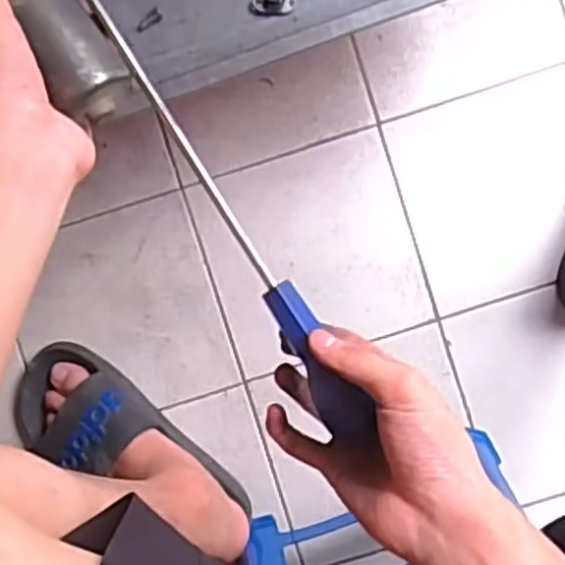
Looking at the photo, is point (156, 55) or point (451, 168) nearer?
point (156, 55)

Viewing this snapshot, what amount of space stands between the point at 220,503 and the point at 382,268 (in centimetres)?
27.1

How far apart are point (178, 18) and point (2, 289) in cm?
30.5

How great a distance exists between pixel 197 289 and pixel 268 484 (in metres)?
0.206

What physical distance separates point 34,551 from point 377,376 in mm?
191

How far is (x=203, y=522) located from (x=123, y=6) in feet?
1.364

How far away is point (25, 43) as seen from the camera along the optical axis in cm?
36.2

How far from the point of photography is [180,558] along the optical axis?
44.0 cm

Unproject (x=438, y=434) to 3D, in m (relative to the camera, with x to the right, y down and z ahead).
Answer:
(0.074, 0.073, 0.361)

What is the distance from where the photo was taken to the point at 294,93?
2.464ft

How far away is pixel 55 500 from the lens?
0.470 meters

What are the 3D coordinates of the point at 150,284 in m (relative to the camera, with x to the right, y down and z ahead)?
(-0.130, 0.003, 0.759)

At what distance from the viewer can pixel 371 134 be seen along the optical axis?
2.459ft

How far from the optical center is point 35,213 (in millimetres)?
349

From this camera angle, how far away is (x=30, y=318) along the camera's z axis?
2.490 feet

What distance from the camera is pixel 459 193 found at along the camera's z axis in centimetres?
75.7

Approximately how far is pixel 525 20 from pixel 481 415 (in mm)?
383

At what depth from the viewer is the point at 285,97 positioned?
2.462ft

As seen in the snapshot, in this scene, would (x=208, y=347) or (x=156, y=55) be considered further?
(x=208, y=347)

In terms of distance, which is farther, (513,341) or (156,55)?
(513,341)

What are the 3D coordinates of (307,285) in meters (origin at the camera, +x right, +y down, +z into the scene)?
(0.024, 0.004, 0.751)
